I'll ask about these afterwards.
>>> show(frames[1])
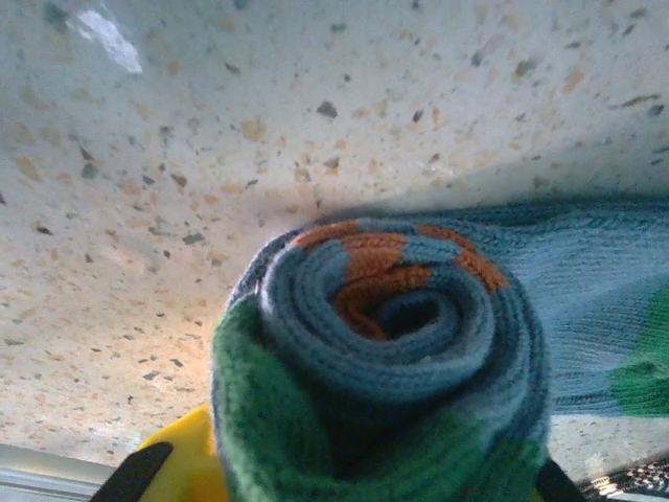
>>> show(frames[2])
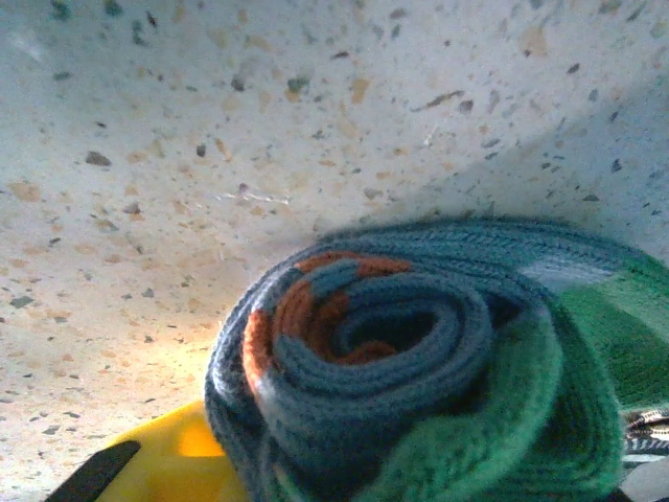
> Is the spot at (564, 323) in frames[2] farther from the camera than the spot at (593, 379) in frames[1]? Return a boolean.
False
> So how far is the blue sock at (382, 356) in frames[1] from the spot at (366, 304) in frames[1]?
1.3 centimeters.
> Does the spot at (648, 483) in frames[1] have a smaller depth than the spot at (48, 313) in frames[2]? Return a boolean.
False
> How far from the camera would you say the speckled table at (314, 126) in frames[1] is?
6.2 centimeters.
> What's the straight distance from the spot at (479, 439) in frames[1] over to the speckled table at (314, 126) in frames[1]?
5.4 centimeters.
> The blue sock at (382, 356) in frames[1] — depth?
6.1 centimeters.
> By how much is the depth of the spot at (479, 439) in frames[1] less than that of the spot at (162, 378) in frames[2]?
3.6 centimeters.
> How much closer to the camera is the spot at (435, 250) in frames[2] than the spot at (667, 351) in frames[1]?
2.6 centimeters.
